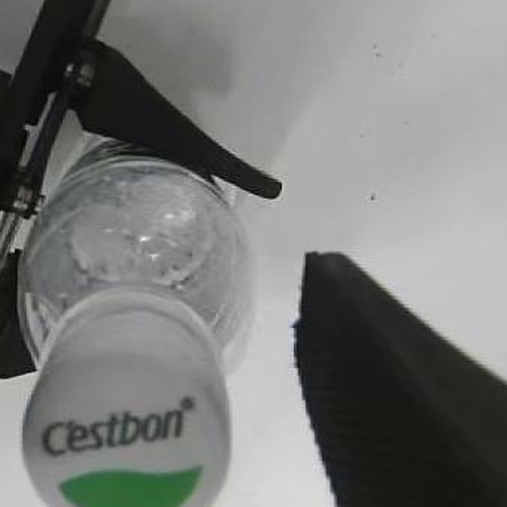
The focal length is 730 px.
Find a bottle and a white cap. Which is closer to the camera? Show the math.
Bottle: at (163, 218), depth: about 17.5 cm
White cap: at (126, 430), depth: about 10.6 cm
Comparison: 10.6 < 17.5
Closer to the camera: white cap
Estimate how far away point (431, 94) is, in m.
0.269
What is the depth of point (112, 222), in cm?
17.3
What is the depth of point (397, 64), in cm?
26.8
